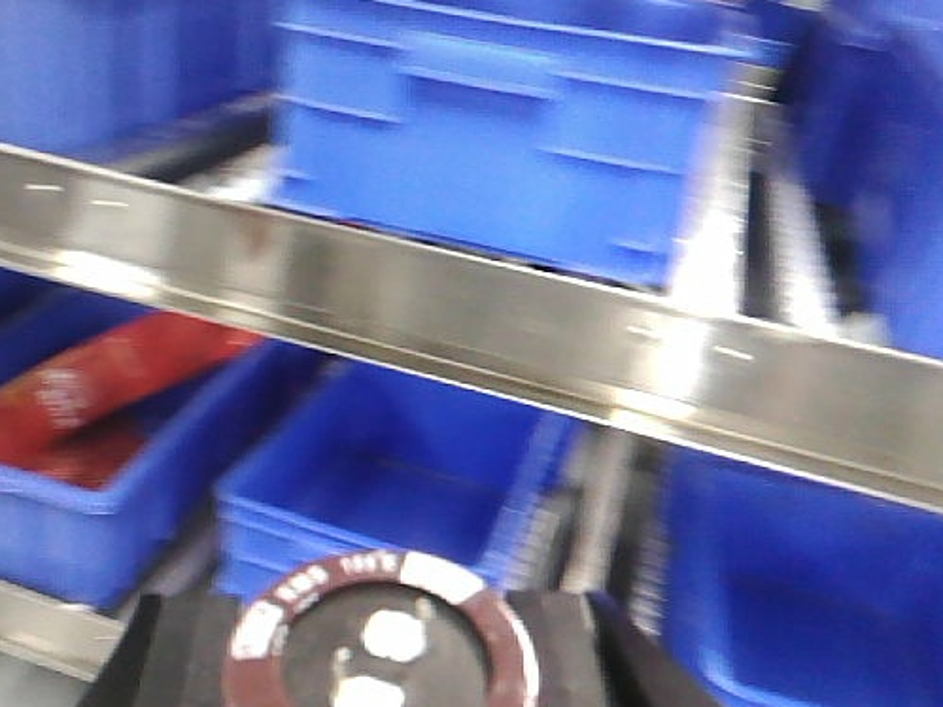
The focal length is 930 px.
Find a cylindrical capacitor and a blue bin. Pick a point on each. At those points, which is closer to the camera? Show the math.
Cylindrical capacitor: at (380, 673), depth ≈ 9.3 cm
Blue bin: at (518, 121), depth ≈ 64.4 cm
Compare the depths: 9.3 < 64.4
Closer to the camera: cylindrical capacitor
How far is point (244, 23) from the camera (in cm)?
104.1
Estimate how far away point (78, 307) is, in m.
1.34
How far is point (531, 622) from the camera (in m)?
0.10
